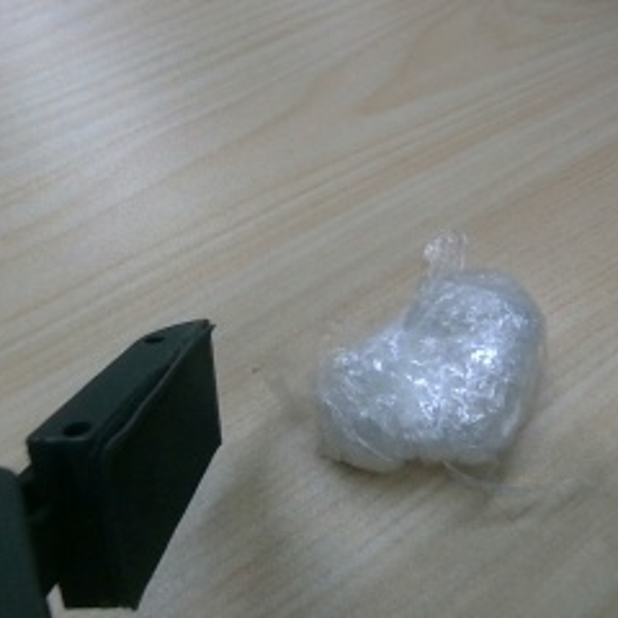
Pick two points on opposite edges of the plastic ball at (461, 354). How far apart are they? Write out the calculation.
Physical size ≈ 4.5 cm
Edges: (360, 468), (519, 289)
Apparent size = √((519 − 360)² + (468 − 289)²) = 239 px
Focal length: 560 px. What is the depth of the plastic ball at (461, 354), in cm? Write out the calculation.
Distance from the camera = focal length × physical size ÷ apparent size = 560 × 4.5 ÷ 239 = 10.5 cm
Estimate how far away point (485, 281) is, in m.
0.109
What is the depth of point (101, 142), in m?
0.164
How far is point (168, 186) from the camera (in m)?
0.154
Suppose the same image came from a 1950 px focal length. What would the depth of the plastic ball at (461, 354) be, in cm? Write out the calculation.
Distance from the camera = focal length × physical size ÷ apparent size = 1950 × 4.5 ÷ 239 = 36.7 cm
